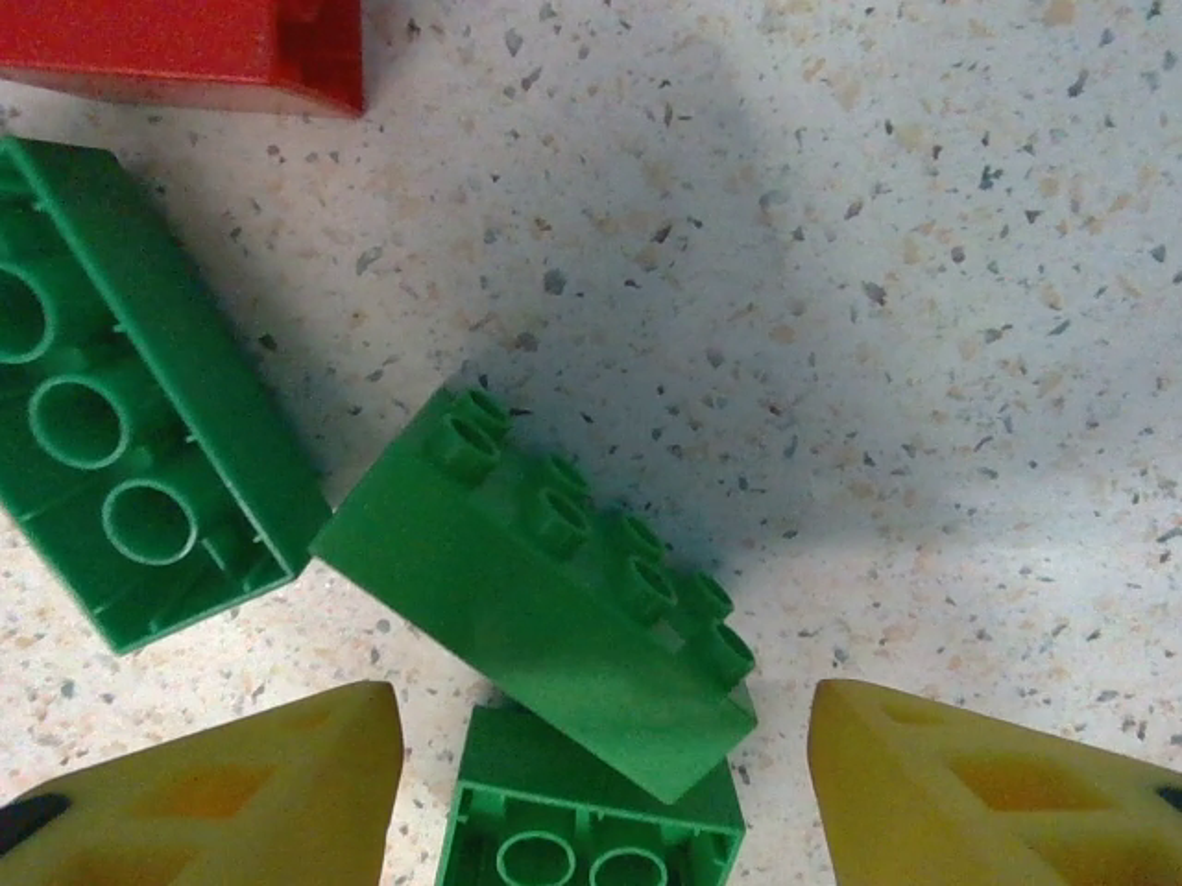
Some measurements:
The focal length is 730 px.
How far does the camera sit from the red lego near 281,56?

Depth: 76 mm.

